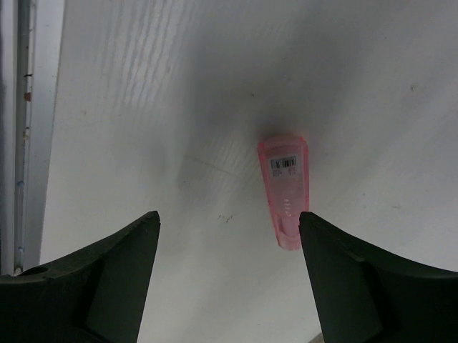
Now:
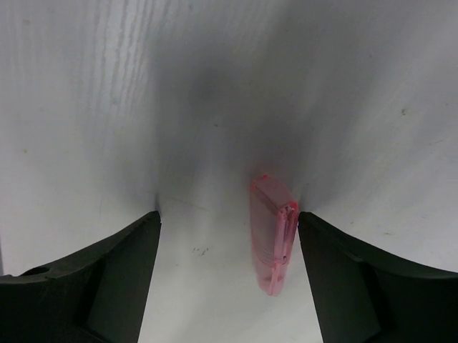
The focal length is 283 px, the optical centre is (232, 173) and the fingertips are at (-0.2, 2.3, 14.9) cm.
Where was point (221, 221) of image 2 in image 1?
[244, 185]
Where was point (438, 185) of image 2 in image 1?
[440, 159]
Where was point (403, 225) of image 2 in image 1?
[409, 198]
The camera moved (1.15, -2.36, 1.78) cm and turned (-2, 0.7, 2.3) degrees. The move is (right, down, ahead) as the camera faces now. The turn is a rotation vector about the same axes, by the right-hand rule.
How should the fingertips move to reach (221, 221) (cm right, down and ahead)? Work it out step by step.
Same point in image 1: (244, 185)
Lens distortion: small
Without the rotation = (244, 185) rotated by (2, -0.7, -2.3) degrees = (241, 175)
Parallax in y = 175 − 221 = -46 px
Pixels from centre = 175 − 173 = 2 px
Depth = (focal length × move down − pixels from centre × move ahead) ÷ parallax = (283 × (-2.36) − 2 × 1.78) ÷ (-46) = (-667.88 − 3.56) ÷ (-46) = -671.44 ÷ (-46) = 14.6 cm
Right of the camera = (x − centre x) × depth ÷ focal length = (221 − 232) × 14.6 ÷ 283 = -0.6 cm
Down from the camera = (y − centre y) × depth ÷ focal length = (221 − 173) × 14.6 ÷ 283 = 2.5 cm
From the fingertips = (right, down, depth) − fingertips = (-0.6, 2.5, 14.6) − (-0.2, 2.3, 14.9) = (-0.4, 0.2, -0.3) cm
Between the fingers? yes
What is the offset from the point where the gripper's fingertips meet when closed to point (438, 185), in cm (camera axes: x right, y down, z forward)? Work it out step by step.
Same point in image 1: (440, 159)
Lens distortion: small
Without the rotation = (440, 159) rotated by (2, -0.7, -2.3) degrees = (434, 141)
Parallax in y = 141 − 185 = -44 px
Pixels from centre = 141 − 173 = -32 px
Depth = (focal length × move down − pixels from centre × move ahead) ÷ parallax = (283 × (-2.36) − (-32) × 1.78) ÷ (-44) = (-667.88 − (-56.96)) ÷ (-44) = -610.92 ÷ (-44) = 13.9 cm
Right of the camera ≈ 10.3 cm
Down from the camera ≈ 0.6 cm
From the fingertips = (right, down, depth) − fingertips = (10.3, 0.6, 13.9) − (-0.2, 2.3, 14.9) = (10.5, -1.7, -1.0) cm
Between the fingers? no
